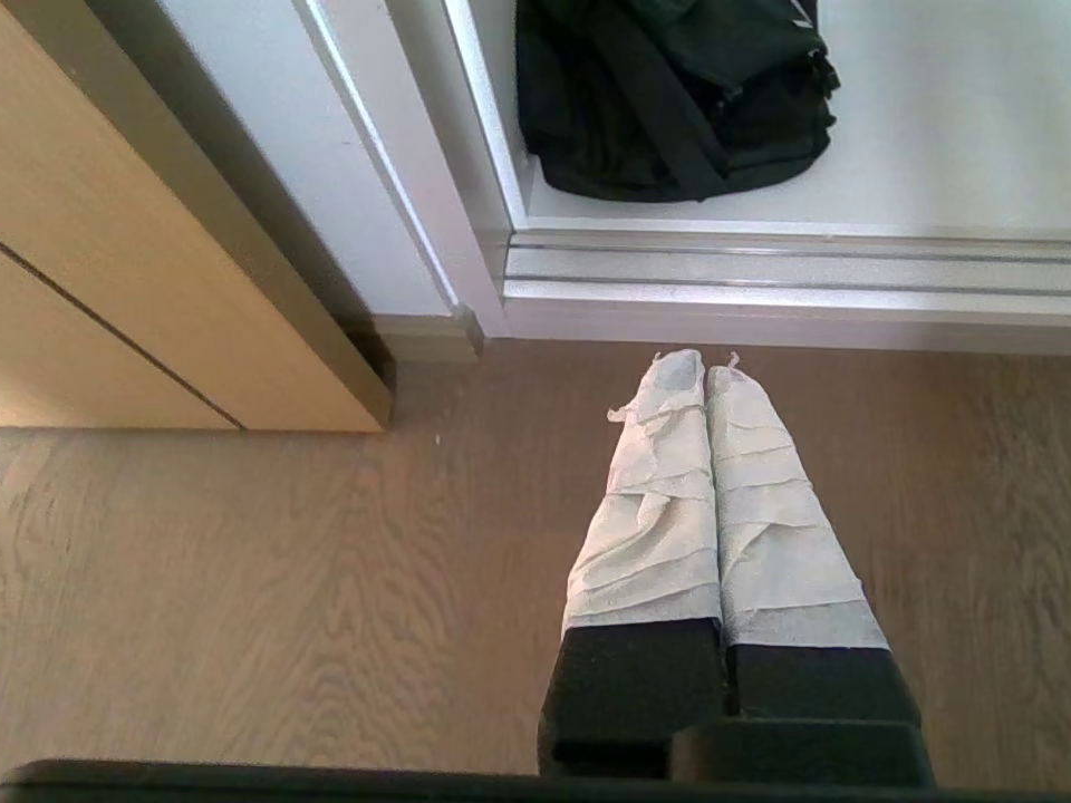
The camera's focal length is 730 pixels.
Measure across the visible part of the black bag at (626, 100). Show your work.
Actual size ~ 33.8 cm
Opposite edges: (519, 100), (826, 100)
Size in pixels = 826 - 519 = 307 px
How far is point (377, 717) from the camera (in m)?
0.670
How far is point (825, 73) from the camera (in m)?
0.830
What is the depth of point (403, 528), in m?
0.744
